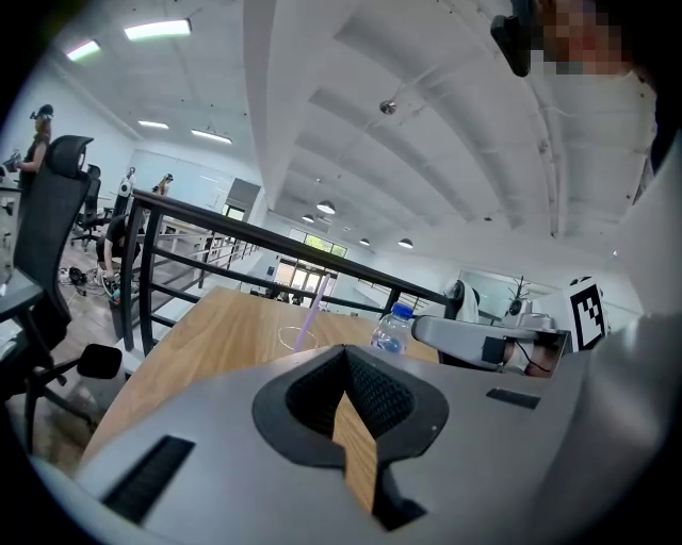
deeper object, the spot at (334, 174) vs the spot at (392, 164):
the spot at (334, 174)
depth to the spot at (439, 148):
2.58 m
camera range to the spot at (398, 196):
5.04 m
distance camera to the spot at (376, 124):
2.60 m
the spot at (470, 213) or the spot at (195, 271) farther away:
the spot at (470, 213)
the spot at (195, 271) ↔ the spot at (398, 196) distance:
5.68 m
